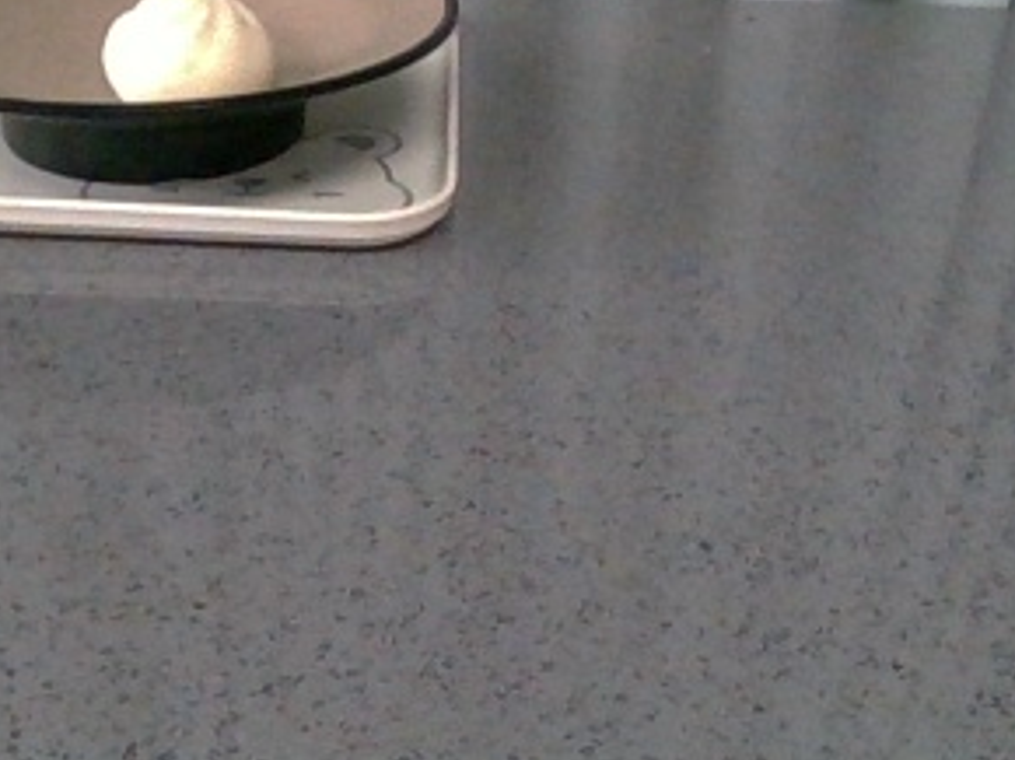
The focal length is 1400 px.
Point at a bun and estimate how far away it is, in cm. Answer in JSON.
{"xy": [183, 43], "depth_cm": 46.7}
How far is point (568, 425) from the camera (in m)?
0.363
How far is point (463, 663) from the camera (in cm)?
28.3
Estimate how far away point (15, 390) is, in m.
0.372
